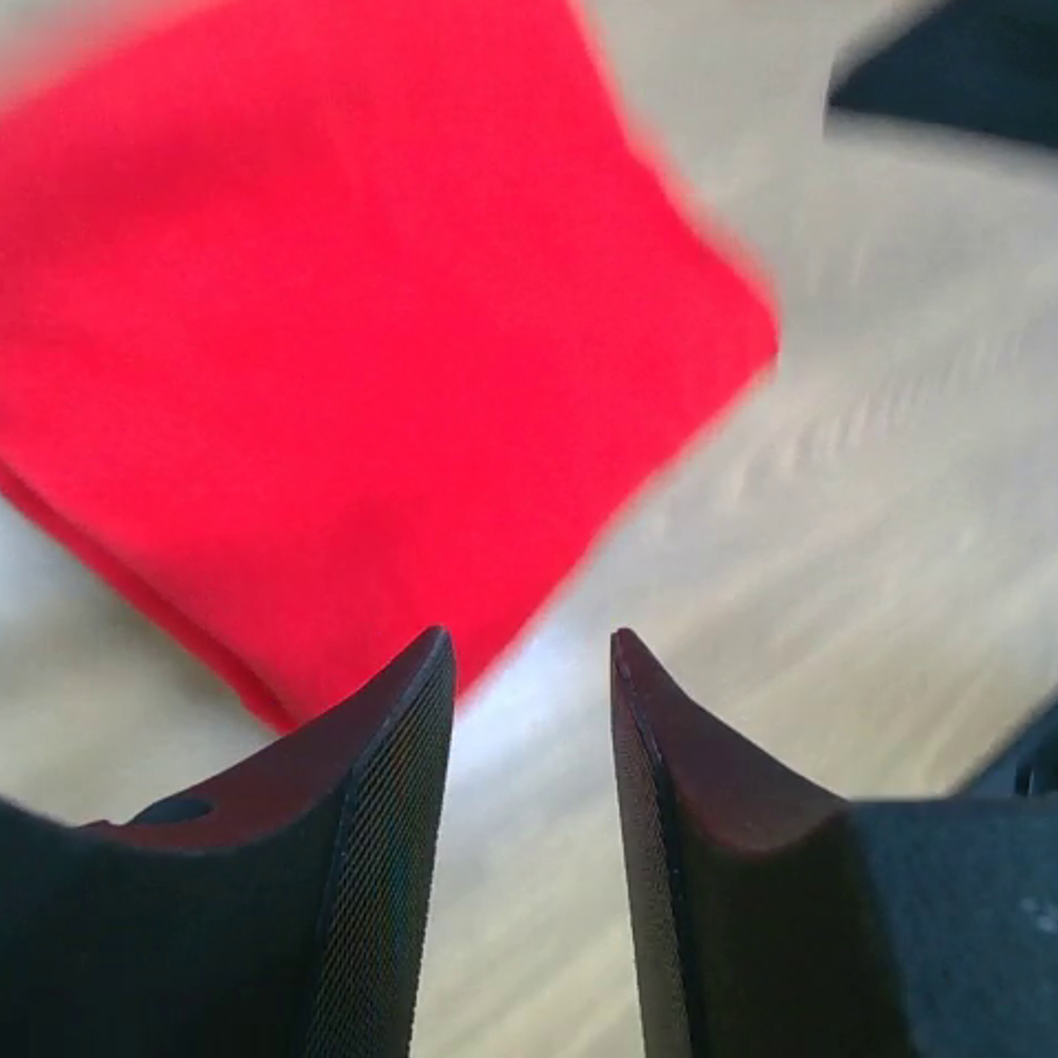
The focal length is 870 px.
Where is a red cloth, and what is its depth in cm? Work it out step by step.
Position in the image: (320, 309)
Edge pixels: (86, 66), (591, 536)
Apparent span = sqrt((591 - 86)^2 + (536 - 66)^2) = 690 px
Actual span ≈ 20.3 cm
Depth = focal length * actual span / apparent span = 870 * 20.3 / 690 = 25.6 cm
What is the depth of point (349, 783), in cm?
8.2
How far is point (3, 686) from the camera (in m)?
0.217
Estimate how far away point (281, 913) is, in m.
0.060
